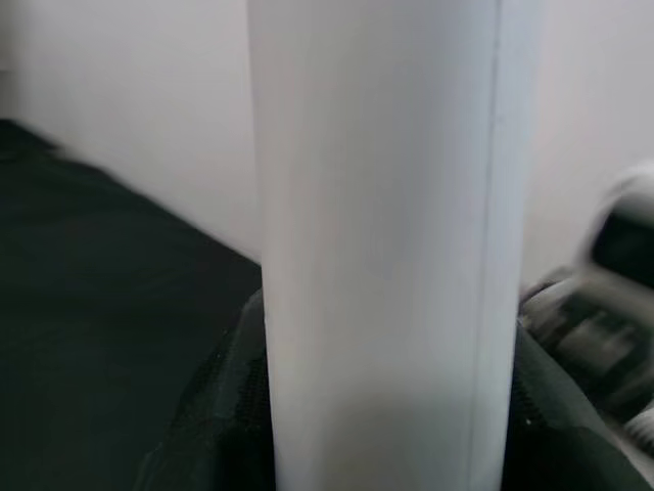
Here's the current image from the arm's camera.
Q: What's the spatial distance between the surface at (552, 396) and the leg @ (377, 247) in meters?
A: 0.037
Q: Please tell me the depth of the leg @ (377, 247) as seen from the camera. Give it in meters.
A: 0.057
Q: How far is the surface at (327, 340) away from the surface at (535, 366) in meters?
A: 0.037
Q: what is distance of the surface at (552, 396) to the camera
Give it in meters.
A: 0.064
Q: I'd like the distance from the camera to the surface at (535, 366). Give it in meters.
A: 0.069
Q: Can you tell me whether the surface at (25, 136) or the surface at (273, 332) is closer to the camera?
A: surface at (273, 332)
